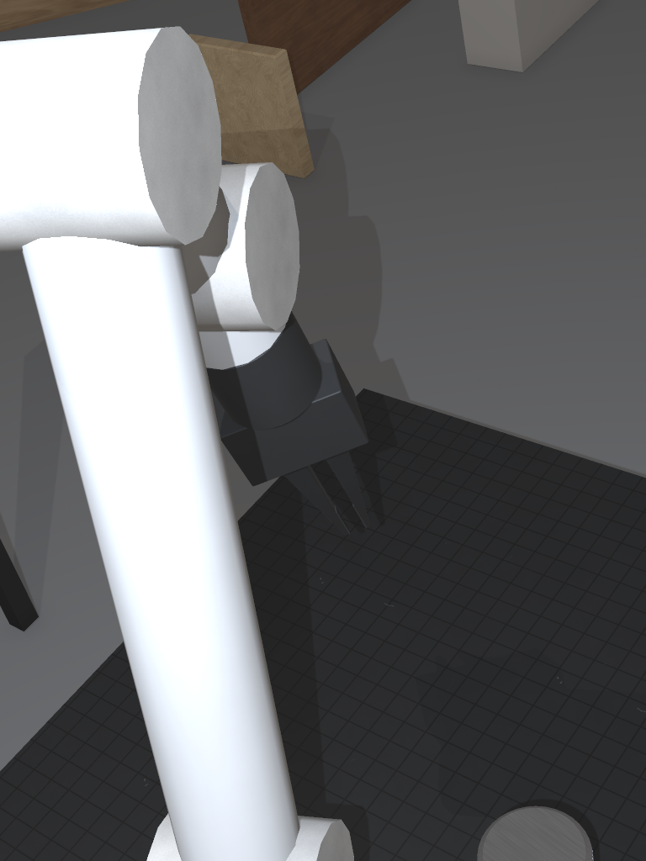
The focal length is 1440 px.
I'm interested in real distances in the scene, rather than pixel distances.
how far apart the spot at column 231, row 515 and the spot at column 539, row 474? 64.1 cm.
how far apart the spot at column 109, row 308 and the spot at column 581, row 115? 260.5 cm.
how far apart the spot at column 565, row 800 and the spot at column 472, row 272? 177.9 cm.
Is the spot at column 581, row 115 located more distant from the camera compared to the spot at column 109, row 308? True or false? True.
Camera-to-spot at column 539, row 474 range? 134.0 cm.
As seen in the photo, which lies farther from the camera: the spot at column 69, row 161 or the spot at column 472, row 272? The spot at column 472, row 272.
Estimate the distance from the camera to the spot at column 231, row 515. 75.0 cm.
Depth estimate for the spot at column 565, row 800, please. 107.6 cm.
